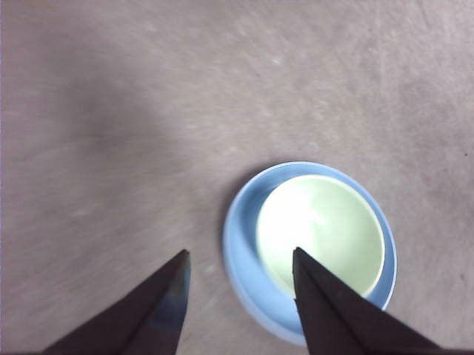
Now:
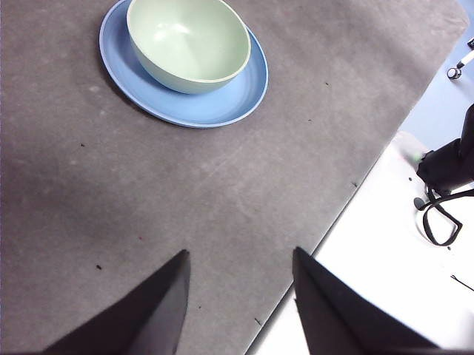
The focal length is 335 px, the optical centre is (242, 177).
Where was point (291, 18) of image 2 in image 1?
[432, 184]
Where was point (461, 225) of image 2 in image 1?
out of view
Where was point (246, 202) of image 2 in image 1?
out of view
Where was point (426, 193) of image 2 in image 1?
out of view
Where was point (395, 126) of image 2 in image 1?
out of view
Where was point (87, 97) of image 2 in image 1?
[198, 281]
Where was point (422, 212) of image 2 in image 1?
out of view
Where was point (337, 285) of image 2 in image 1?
on the gripper
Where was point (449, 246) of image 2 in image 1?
out of view
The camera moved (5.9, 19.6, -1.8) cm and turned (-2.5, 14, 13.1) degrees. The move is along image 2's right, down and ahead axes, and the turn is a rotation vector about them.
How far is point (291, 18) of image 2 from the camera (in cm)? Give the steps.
In image 1: (432, 184)
Lens distortion: small
With the camera's turn undone = (432, 184) rotated by (2.5, -14, -13.1) degrees = (332, 139)
Disparity in y = 139 - 18 = 121 px
Pixels from centre = 139 - 177 = -38 px
Depth = (focal length * move down - pixels from centre * move ahead) / disparity = (335 * 19.6 - (-38) * (-1.8)) / 121 = (6566 - 68.4) / 121 = 6497.6 / 121 = 53.7 cm
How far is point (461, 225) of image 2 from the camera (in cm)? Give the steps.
In image 1: out of view, so can't triangulate
Depth: about 49.2 cm
